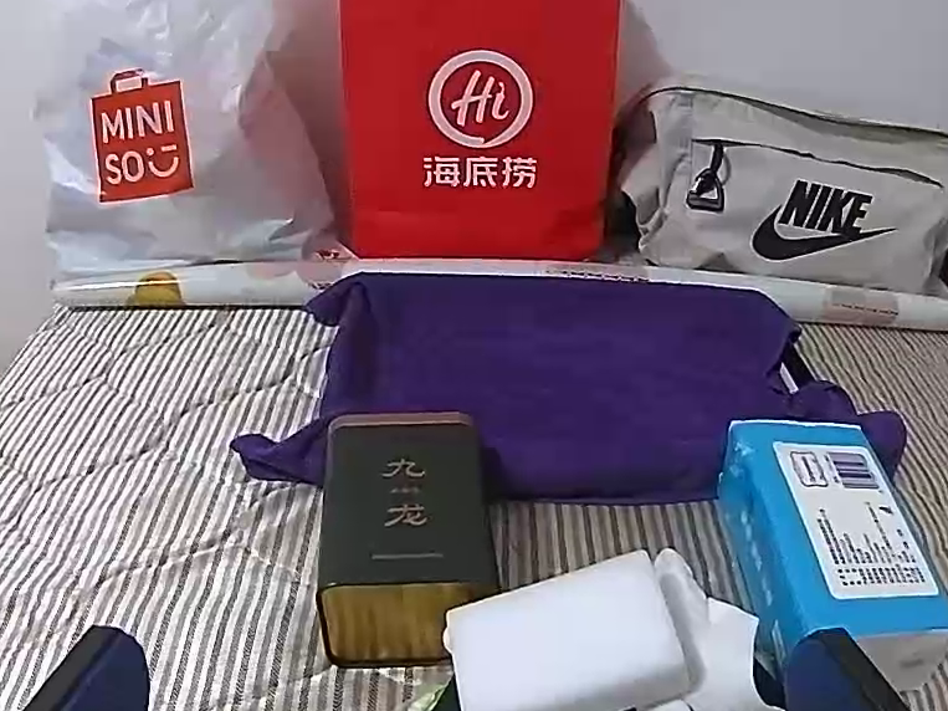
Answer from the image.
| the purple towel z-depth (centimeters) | 54 |
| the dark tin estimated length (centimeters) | 13 |
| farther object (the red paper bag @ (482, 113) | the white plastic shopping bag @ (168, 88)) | red paper bag |
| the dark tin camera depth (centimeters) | 34 |
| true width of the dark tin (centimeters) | 8 |
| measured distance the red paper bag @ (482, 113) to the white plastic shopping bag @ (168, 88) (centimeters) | 26 |
